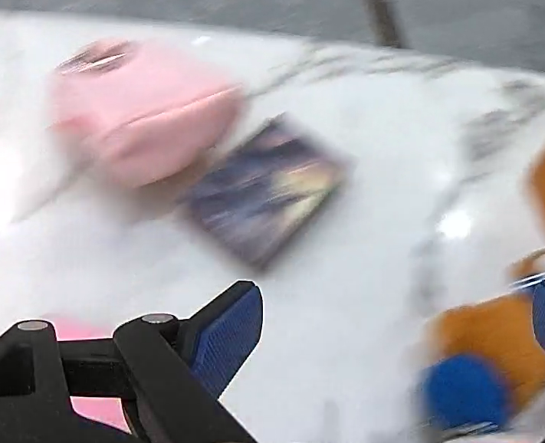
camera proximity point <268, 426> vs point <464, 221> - point <268, 426>
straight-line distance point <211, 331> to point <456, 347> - 17.2 centimeters
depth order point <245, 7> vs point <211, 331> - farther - point <245, 7>
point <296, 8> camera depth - 110.8 centimeters
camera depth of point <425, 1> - 120.8 centimeters
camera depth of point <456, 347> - 25.5 centimeters
